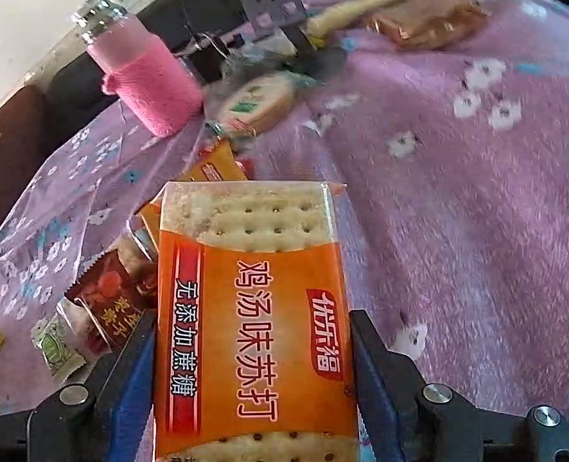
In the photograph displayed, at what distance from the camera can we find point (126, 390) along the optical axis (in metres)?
0.079

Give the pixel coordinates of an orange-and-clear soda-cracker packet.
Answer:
[252, 353]

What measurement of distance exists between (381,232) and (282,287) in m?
0.097

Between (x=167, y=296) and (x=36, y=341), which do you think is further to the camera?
(x=36, y=341)

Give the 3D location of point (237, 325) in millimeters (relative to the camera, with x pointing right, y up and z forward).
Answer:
(-12, -26, 105)

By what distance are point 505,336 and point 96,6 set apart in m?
0.446

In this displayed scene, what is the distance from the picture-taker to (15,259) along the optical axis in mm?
411

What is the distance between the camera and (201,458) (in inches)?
3.43

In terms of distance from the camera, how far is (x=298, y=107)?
319 mm

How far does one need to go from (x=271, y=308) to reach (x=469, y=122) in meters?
0.162

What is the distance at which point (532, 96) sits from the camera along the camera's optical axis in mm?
168

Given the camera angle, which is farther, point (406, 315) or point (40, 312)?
point (40, 312)

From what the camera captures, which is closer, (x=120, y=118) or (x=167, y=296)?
(x=167, y=296)

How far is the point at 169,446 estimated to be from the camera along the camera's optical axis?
0.088 m

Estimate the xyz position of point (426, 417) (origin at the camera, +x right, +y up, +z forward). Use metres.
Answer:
(0.030, -0.039, 0.073)

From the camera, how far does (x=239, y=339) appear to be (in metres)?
0.104

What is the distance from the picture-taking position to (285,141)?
0.968 ft

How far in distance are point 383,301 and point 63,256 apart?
0.340 meters
